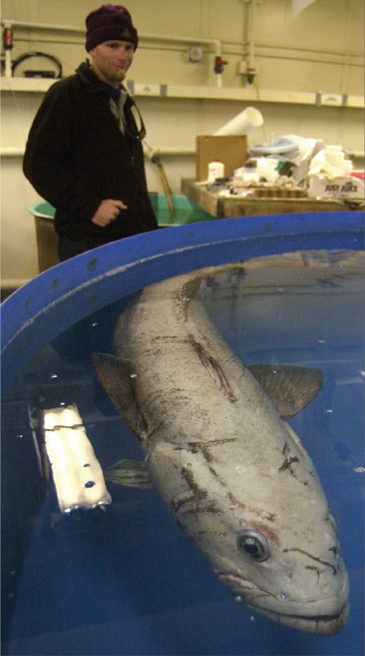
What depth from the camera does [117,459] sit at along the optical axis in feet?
2.93

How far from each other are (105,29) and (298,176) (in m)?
1.43

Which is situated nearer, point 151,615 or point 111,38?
point 151,615

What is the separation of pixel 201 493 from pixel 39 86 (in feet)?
11.4

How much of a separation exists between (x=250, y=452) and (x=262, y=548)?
0.15m

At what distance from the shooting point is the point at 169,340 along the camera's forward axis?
116 centimetres

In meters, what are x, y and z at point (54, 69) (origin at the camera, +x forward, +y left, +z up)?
(3.68, 0.94, 1.89)

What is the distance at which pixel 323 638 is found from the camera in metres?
0.62

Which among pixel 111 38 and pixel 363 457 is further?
pixel 111 38

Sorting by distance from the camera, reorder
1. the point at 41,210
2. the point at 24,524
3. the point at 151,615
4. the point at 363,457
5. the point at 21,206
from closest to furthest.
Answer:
1. the point at 151,615
2. the point at 24,524
3. the point at 363,457
4. the point at 41,210
5. the point at 21,206

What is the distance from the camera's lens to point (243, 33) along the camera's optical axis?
4.12 meters

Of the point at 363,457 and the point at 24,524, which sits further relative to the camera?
the point at 363,457

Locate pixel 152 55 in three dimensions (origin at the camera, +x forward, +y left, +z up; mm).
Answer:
(3973, 237, 2161)

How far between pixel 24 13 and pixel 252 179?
2.30m

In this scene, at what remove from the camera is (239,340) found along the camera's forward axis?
1.31 metres

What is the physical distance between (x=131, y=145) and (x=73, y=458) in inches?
55.0

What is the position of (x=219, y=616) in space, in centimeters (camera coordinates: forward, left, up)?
(63, -5, -36)

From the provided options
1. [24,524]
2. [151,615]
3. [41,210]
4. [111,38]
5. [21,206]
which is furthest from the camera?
[21,206]

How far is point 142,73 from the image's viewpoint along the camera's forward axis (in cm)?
399

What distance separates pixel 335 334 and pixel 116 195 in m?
0.98

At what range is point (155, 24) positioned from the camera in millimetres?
3996

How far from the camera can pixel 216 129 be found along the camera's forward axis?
423cm

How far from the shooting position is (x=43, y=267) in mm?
2912
